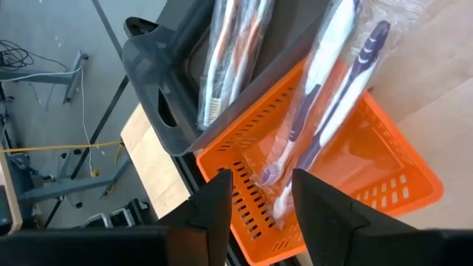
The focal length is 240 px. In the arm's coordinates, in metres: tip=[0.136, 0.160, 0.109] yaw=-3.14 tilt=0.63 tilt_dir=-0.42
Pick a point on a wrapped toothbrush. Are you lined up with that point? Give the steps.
Wrapped toothbrush: pixel (324, 103)
Going straight down, the gripper lands at: (311, 152)
Error right in the picture ≈ 0.010 m
Error up in the picture ≈ 0.035 m
Picture right, in the arm's axes = (cos(yaw), sin(yaw)) = (cos(-3.14), sin(-3.14)) = (-1.000, -0.002)
Picture up, in the arm's axes = (-sin(yaw), cos(yaw)) = (0.002, -1.000)
Move = error right * picture right + error up * picture up = 0.010 * (-1.000, -0.002) + 0.035 * (0.002, -1.000) = (-0.010, -0.035) m
Goal = tip + move = (0.136, 0.160) + (-0.010, -0.035) = (0.126, 0.125) m
Length of the move = sqrt((-0.010)^2 + (-0.035)^2) = 0.036 m
Lined up (within 0.02 m)? 0.036 >= 0.02, so no
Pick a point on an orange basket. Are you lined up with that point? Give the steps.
Orange basket: pixel (384, 184)
Going straight down, the gripper lands at: (311, 152)
Error right in the picture ≈ 0.045 m
Error up in the picture ≈ -0.024 m
Picture right, in the arm's axes = (cos(yaw), sin(yaw)) = (cos(-3.14), sin(-3.14)) = (-1.000, -0.002)
Picture up, in the arm's axes = (-sin(yaw), cos(yaw)) = (0.002, -1.000)
Move = error right * picture right + error up * picture up = 0.045 * (-1.000, -0.002) + (-0.024) * (0.002, -1.000) = (-0.045, 0.024) m
Goal = tip + move = (0.136, 0.160) + (-0.045, 0.024) = (0.091, 0.184) m
Length of the move = sqrt((-0.045)^2 + 0.024^2) = 0.051 m
Lined up (within 0.02 m)? 0.051 >= 0.02, so no
